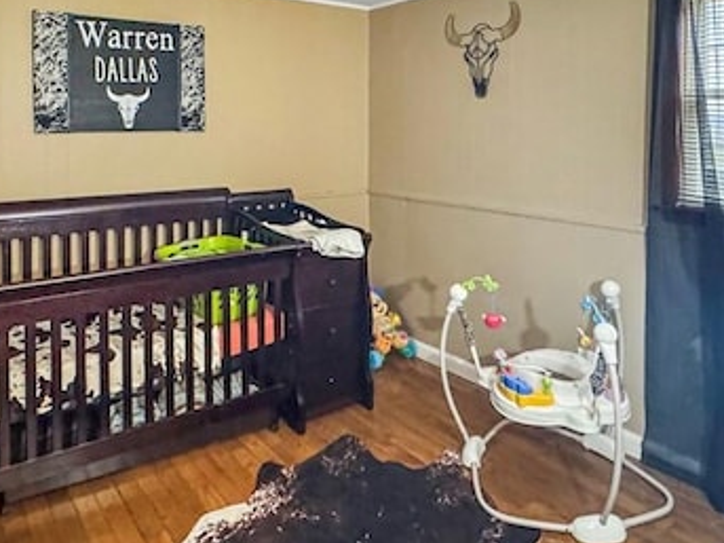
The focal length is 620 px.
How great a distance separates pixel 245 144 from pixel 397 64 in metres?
1.11

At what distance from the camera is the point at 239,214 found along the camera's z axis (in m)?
3.44

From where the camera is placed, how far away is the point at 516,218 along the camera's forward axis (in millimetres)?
3281

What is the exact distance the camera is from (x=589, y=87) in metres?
2.86

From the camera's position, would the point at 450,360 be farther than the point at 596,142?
Yes

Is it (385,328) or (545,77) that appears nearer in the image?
(545,77)

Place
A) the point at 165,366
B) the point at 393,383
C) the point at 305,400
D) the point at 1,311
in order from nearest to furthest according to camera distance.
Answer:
the point at 1,311
the point at 165,366
the point at 305,400
the point at 393,383

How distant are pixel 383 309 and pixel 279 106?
4.57 ft

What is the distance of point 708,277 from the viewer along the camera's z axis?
8.17 feet

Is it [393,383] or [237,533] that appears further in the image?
[393,383]

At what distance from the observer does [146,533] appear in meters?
2.19

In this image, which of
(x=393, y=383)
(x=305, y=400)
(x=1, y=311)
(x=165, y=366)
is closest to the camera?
(x=1, y=311)

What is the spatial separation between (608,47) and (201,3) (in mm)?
2078

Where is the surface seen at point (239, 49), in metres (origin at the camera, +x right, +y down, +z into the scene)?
(-0.72, -1.29, 3.47)

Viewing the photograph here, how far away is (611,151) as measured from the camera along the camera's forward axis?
282cm

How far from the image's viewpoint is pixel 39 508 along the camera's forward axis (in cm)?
230

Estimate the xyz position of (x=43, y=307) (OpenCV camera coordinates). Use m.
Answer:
(-1.16, 0.13, 2.15)

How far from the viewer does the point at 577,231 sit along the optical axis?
3.00 metres

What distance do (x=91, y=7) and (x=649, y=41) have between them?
2551mm

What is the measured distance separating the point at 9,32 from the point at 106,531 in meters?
2.21

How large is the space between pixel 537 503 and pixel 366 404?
3.43ft

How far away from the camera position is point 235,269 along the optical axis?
2.70m

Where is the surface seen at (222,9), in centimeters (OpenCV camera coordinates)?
(-79, -148, 335)
